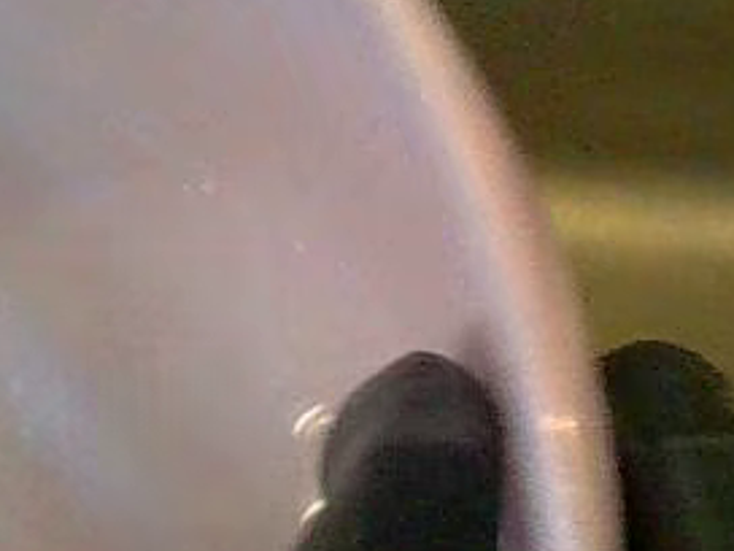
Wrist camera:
Operator: Can you estimate how far the surface at 195,382 is from the surface at 357,411?
Robot: ~4.1 cm.
Operator: Depth check: is the surface at 195,382 in front of the surface at 357,411 from the camera's point of view? (Y/N)
Robot: N.
Operator: How far is the surface at 168,168 from me, looking through this camera?
Robot: ~11.1 cm.
Operator: How far does the surface at 49,60 lie from the point of view of this shot?
Robot: ~11.4 cm.
